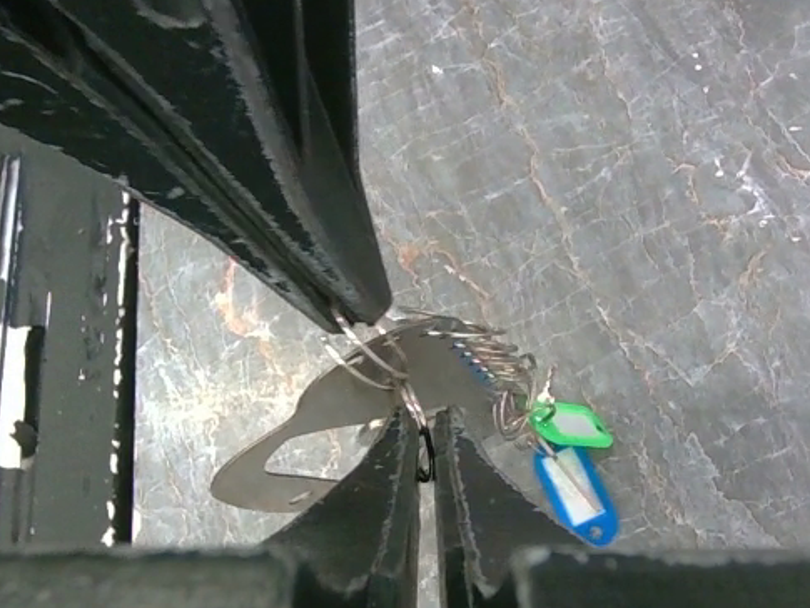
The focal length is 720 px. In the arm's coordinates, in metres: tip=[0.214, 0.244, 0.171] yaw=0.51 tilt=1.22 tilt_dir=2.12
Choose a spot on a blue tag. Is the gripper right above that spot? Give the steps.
Blue tag: pixel (583, 510)
Spot straight below the gripper: (466, 503)
Error right in the image ~ 0.046 m
Error up in the image ~ -0.005 m
Image right, in the arm's axes = (cos(yaw), sin(yaw)) = (cos(0.51), sin(0.51)) = (0.873, 0.488)
Image up, in the arm's axes = (-sin(yaw), cos(yaw)) = (-0.488, 0.873)
Move = error right * image right + error up * image up = 0.046 * (0.873, 0.488) + (-0.005) * (-0.488, 0.873) = (0.043, 0.018) m
Goal = tip + move = (0.214, 0.244) + (0.043, 0.018) = (0.257, 0.262) m
Length of the move = sqrt(0.043**2 + 0.018**2) = 0.047 m
Lined up (within 0.02 m)? 0.047 >= 0.02, so no
